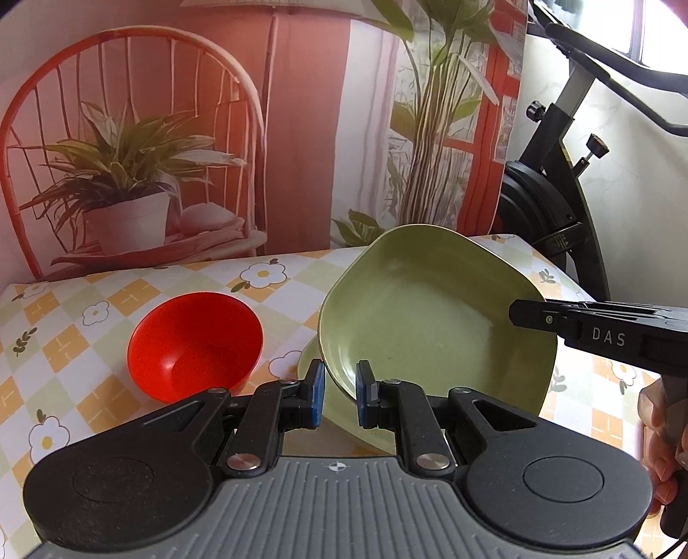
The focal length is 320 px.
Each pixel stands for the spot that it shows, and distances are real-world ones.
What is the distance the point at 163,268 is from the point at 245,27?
343 mm

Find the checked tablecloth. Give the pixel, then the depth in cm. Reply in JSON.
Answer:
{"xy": [65, 344], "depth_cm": 27.0}

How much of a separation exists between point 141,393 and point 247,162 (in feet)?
1.135

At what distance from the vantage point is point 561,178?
57.9cm

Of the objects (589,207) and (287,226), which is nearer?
(287,226)

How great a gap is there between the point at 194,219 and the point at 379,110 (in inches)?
13.50

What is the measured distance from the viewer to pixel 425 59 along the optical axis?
1.357 ft

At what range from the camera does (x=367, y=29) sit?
348 millimetres

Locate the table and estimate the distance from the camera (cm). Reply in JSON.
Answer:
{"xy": [65, 309], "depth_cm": 30.9}

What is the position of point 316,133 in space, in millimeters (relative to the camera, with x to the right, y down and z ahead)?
(-31, -239, 447)

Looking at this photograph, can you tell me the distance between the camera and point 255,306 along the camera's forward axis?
35.2 centimetres

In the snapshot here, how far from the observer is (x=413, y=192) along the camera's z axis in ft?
1.918

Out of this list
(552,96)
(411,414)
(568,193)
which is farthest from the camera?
(552,96)

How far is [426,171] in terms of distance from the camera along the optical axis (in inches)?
22.13

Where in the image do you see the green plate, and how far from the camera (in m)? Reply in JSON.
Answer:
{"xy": [430, 318], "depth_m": 0.215}

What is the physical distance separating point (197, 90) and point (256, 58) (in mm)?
87

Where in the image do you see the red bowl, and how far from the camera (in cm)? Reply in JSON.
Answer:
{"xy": [196, 344], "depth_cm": 29.1}

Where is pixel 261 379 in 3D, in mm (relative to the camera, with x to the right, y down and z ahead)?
(-69, 81, 281)

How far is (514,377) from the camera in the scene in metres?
0.192

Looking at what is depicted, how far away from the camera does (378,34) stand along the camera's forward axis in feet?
1.178

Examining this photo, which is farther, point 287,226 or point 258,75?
point 287,226
